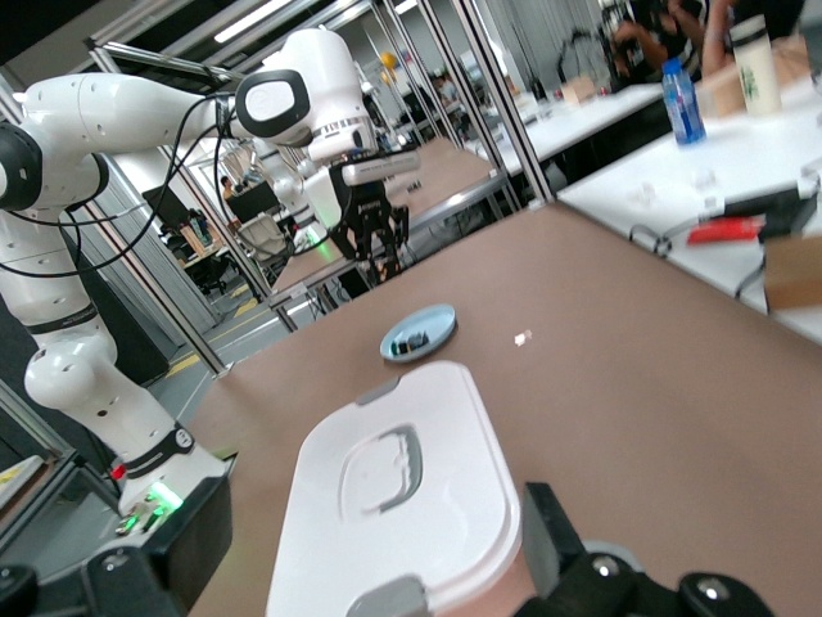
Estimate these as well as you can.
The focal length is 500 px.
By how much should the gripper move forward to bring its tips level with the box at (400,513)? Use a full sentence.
In the pointing direction, the distance still to close between the jaws and the box at (400,513) is 10.2 inches.
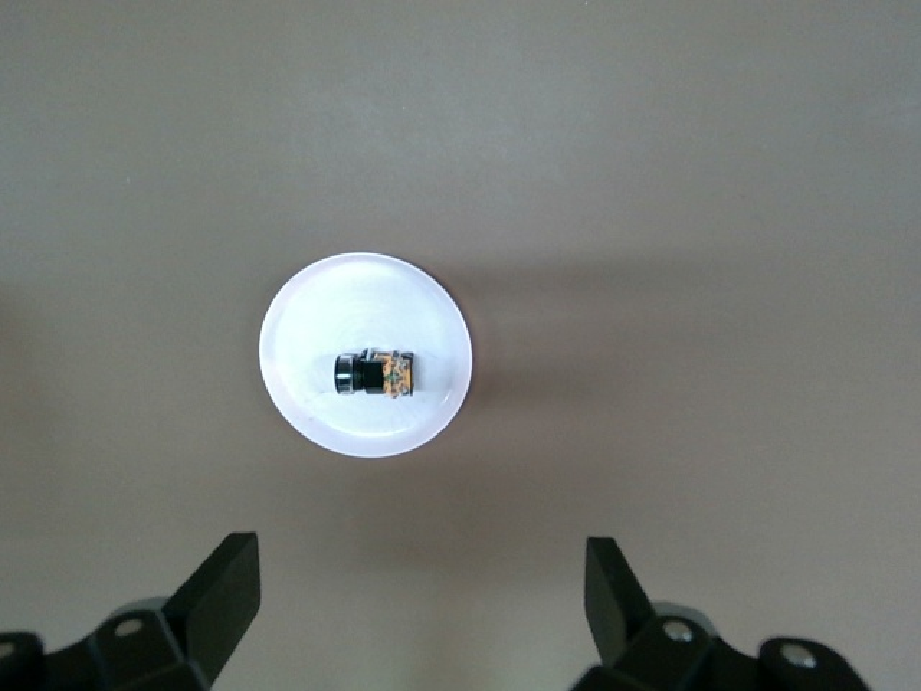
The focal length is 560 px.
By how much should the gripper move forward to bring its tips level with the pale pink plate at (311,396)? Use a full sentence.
In the pointing direction, the distance still to close between the jaws and the pale pink plate at (311,396) is 13.6 inches.
